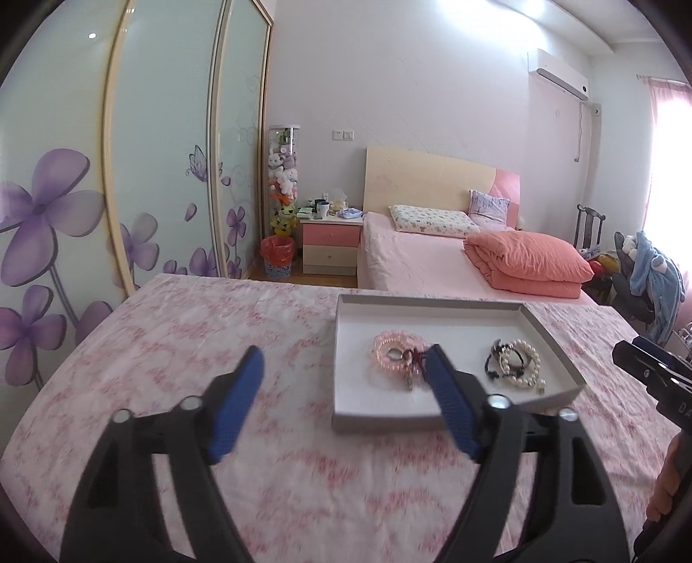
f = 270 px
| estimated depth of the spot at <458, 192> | 2.071 m |
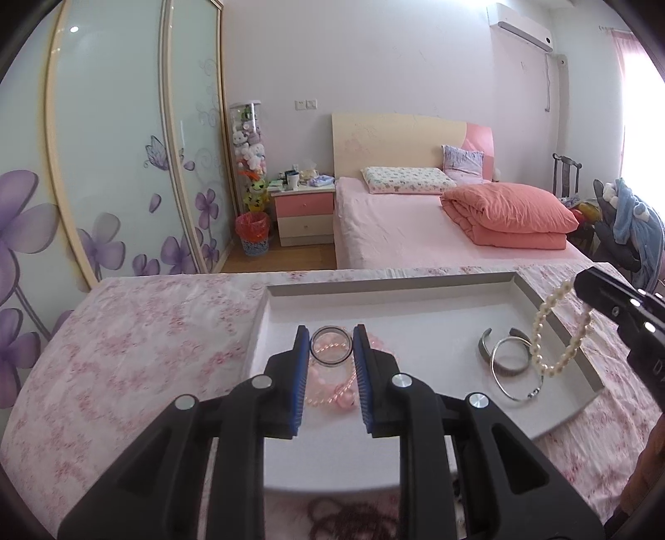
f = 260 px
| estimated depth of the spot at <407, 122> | 1.770 m |
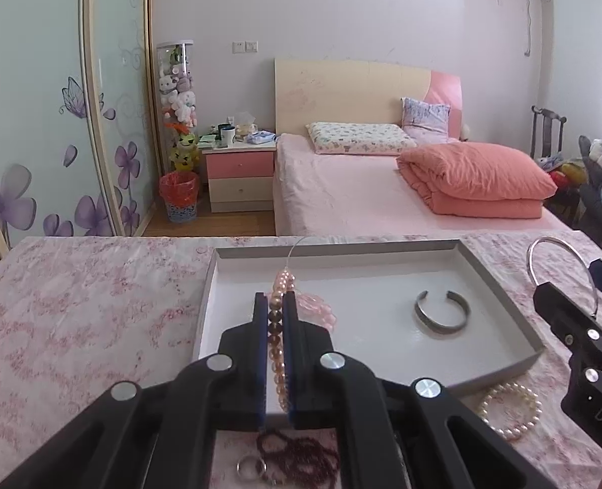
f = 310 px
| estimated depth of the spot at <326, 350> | 0.088 m |
